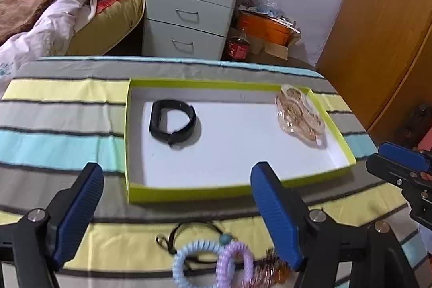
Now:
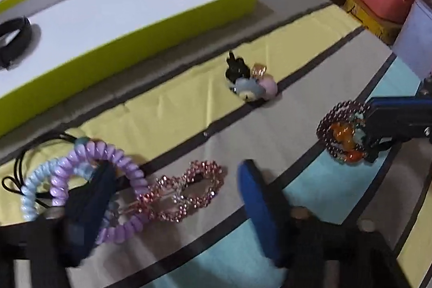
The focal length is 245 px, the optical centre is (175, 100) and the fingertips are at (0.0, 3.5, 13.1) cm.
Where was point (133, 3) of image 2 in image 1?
[271, 137]
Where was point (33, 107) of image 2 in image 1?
[197, 197]
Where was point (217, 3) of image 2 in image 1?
[328, 173]
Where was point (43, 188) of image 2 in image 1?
[188, 253]
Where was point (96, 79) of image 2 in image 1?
[239, 195]
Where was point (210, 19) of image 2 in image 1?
[319, 180]
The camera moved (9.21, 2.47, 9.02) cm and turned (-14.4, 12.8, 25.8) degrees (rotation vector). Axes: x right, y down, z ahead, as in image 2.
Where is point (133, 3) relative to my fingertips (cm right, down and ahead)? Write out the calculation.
Match in image 1: (271, 137)
Lens distortion: too large to triangulate
Depth by eye ≈ 23.2 cm
Right of the camera ≈ -4.3 cm
Down from the camera ≈ -9.9 cm
From the fingertips = (right, down, depth) - fingertips = (-4.3, -9.9, 23.2) - (0.0, 3.5, 13.1) = (-4.3, -13.4, 10.1) cm
Between the fingers? no
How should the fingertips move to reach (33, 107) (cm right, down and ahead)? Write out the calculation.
Match in image 1: (197, 197)
Lens distortion: too large to triangulate
Depth by eye ≈ 14.6 cm
Right of the camera ≈ -9.6 cm
Down from the camera ≈ 0.4 cm
From the fingertips = (right, down, depth) - fingertips = (-9.6, 0.4, 14.6) - (0.0, 3.5, 13.1) = (-9.6, -3.1, 1.5) cm
Between the fingers? no
